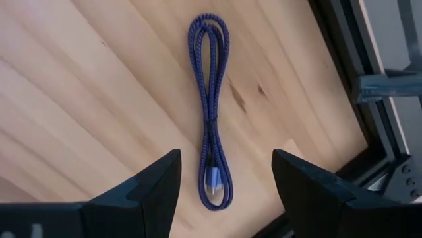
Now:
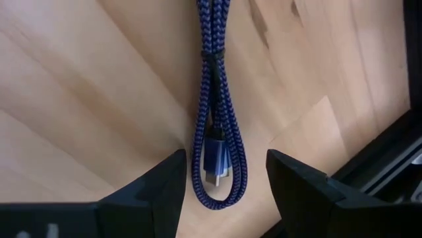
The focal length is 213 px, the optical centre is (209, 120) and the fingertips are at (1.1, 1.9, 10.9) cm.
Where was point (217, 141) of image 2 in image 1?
[213, 167]
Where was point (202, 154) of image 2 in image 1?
[204, 175]
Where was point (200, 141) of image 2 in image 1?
[203, 167]
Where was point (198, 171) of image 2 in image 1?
[202, 185]
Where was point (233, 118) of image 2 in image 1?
[222, 154]
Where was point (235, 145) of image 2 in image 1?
[224, 170]
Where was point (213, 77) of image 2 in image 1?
[209, 132]
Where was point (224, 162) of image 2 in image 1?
[217, 180]
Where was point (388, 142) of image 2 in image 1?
[348, 171]
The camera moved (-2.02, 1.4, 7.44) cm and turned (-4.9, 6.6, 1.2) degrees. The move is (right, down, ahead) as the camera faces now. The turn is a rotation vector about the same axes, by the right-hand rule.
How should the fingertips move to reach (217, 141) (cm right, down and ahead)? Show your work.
Same point in image 1: (213, 167)
Lens distortion: small
Corrected for the turn = (213, 167) rotated by (4.9, -6.6, -1.2) degrees = (189, 149)
Parallax in x = 189 − 217 = -28 px
Pixels from centre = 189 − 209 = -20 px
Depth = (focal length × move right − pixels from centre × move ahead) / parallax = (213 × (-2.02) − (-20) × 7.44) / (-28) = (-430.26 − (-148.8)) / (-28) = -281.46 / (-28) = 10.1 cm
Right of the camera = (x − centre x) × depth / focal length = (217 − 209) × 10.1 / 213 = 0.4 cm
Down from the camera = (y − centre y) × depth / focal length = (141 − 120) × 10.1 / 213 = 1.0 cm
Offset = (right, down, depth) − fingertips = (0.4, 1.0, 10.1) − (1.1, 1.9, 10.9) = (-0.7, -0.9, -0.8) cm
Between the fingers? maybe
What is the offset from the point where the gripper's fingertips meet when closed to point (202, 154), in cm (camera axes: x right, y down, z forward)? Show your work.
Same point in image 1: (204, 175)
Lens distortion: small
Corrected for the turn = (204, 175) rotated by (4.9, -6.6, -1.2) degrees = (181, 157)
Parallax in x = 181 − 202 = -21 px
Pixels from centre = 181 − 209 = -28 px
Depth = (focal length × move right − pixels from centre × move ahead) / parallax = (213 × (-2.02) − (-28) × 7.44) / (-21) = (-430.26 − (-208.32)) / (-21) = -221.94 / (-21) = 10.6 cm
Right of the camera = (x − centre x) × depth / focal length = (202 − 209) × 10.6 / 213 = -0.3 cm
Down from the camera = (y − centre y) × depth / focal length = (154 − 120) × 10.6 / 213 = 1.7 cm
Offset = (right, down, depth) − fingertips = (-0.3, 1.7, 10.6) − (1.1, 1.9, 10.9) = (-1.4, -0.2, -0.3) cm
Between the fingers? yes
